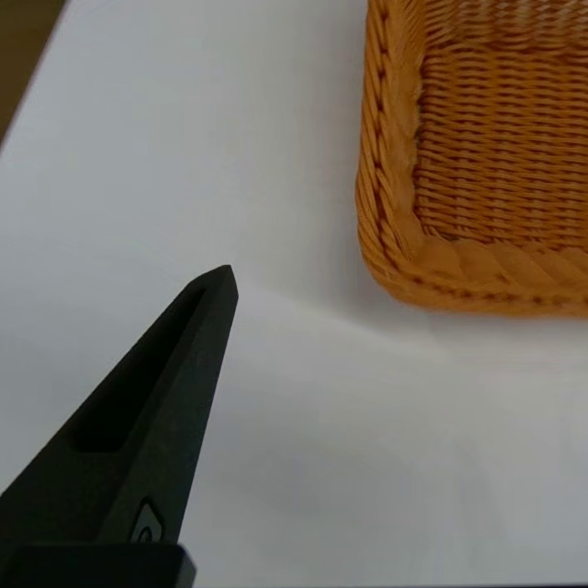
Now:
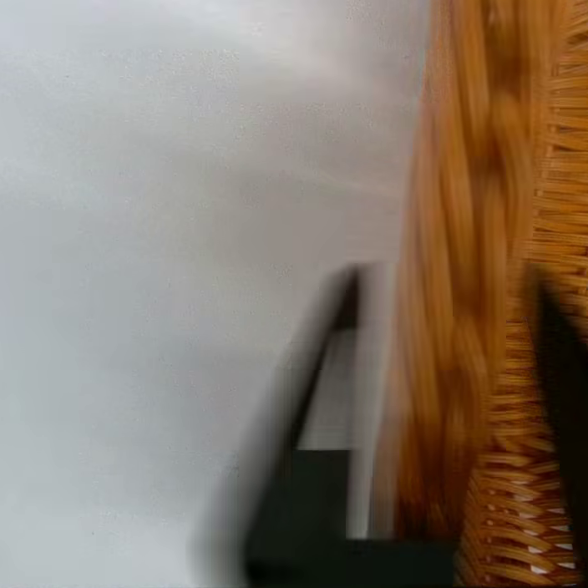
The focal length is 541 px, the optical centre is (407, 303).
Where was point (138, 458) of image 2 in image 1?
[242, 259]
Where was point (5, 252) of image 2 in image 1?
[193, 152]
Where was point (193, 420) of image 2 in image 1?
[271, 239]
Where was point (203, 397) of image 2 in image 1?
[277, 226]
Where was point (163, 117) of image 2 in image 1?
[265, 96]
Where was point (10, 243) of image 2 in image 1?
[196, 148]
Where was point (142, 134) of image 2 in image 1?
[256, 103]
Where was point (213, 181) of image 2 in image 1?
[285, 122]
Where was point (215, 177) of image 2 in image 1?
[286, 121]
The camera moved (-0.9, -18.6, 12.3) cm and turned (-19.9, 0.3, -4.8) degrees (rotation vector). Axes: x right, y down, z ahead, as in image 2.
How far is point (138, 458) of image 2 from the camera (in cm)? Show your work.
Same point in image 1: (242, 259)
Lens distortion: small
Without the rotation = (242, 259) rotated by (19.9, -0.3, 4.8) degrees = (235, 40)
Parallax in y = 40 − 458 = -418 px
Pixels from centre = 40 − 303 = -263 px
Depth = (focal length × move down − pixels from centre × move ahead) ÷ parallax = (541 × (-18.6) − (-263) × 12.3) ÷ (-418) = (-10062.6 − (-3234.9)) ÷ (-418) = -6827.7 ÷ (-418) = 16.3 cm
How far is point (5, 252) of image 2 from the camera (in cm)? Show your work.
Same point in image 1: (193, 152)
Lens distortion: small
Without the rotation = (193, 152) rotated by (19.9, -0.3, 4.8) degrees = (173, -106)
Parallax in y = -106 − 252 = -358 px
Pixels from centre = -106 − 303 = -409 px
Depth = (focal length × move down − pixels from centre × move ahead) ÷ parallax = (541 × (-18.6) − (-409) × 12.3) ÷ (-358) = (-10062.6 − (-5030.7)) ÷ (-358) = -5031.9 ÷ (-358) = 14.1 cm
